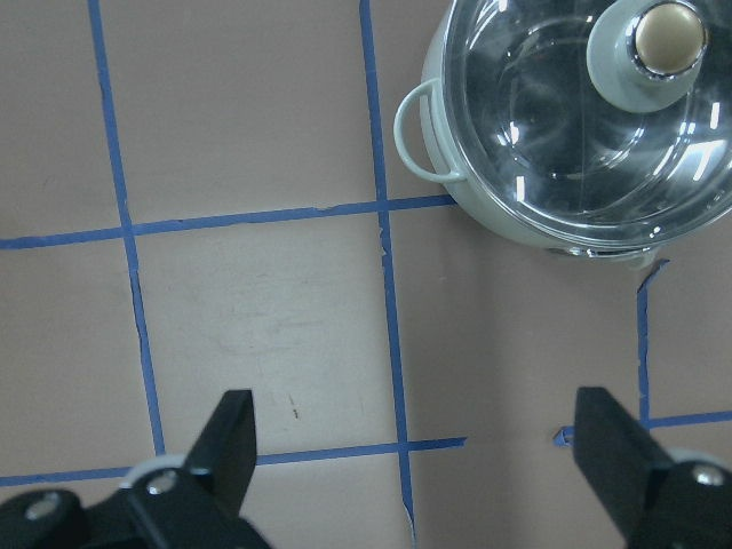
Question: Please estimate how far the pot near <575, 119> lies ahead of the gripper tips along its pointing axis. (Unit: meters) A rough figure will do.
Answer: 0.28

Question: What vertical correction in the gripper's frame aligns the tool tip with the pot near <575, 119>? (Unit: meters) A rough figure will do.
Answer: up: 0.10

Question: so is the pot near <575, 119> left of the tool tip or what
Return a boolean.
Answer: False

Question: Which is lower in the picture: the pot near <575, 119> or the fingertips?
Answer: The fingertips

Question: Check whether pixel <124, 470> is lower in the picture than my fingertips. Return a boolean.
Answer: True

